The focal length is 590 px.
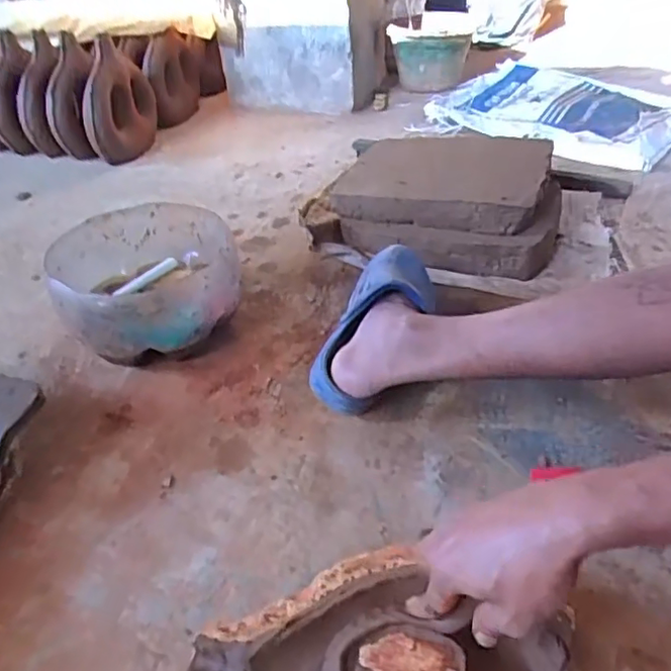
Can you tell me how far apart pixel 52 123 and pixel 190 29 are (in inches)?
15.64

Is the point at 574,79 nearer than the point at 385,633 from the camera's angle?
No

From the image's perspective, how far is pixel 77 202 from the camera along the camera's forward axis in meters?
1.158

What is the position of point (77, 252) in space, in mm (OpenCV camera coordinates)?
(-353, -114, 809)

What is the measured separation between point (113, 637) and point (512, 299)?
62.5 centimetres

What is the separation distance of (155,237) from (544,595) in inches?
28.69

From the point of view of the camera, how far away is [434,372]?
0.606 meters

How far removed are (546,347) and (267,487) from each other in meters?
0.307

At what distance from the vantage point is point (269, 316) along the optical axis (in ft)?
2.665

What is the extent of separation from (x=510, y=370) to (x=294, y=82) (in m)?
1.122

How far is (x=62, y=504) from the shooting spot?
59.9 centimetres

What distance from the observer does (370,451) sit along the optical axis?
631 millimetres

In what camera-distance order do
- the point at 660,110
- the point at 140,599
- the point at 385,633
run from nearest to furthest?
the point at 385,633
the point at 140,599
the point at 660,110

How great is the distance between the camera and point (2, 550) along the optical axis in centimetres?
57.0

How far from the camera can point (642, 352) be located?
527 mm

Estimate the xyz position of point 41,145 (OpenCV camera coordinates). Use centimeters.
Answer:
(-65.6, -42.6, 132.1)

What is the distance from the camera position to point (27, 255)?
3.288 feet

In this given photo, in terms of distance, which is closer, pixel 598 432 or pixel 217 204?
pixel 598 432

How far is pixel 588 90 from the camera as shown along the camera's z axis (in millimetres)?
1365

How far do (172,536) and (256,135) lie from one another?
40.52 inches

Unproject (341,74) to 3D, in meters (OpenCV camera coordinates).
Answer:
(0.013, -0.621, 1.406)

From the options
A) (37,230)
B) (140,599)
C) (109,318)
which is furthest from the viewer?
(37,230)

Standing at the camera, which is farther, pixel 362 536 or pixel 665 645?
pixel 362 536
